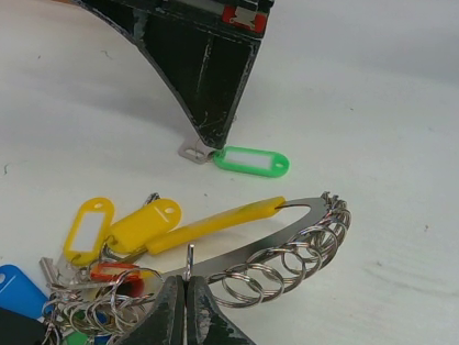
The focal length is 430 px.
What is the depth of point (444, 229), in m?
0.244
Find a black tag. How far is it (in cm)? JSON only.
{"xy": [2, 332], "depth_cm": 21.4}
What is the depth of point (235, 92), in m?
0.235
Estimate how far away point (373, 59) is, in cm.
33.6
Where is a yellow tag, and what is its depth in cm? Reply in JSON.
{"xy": [85, 241], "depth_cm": 25.0}
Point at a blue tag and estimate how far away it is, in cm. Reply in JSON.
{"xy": [12, 290], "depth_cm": 22.7}
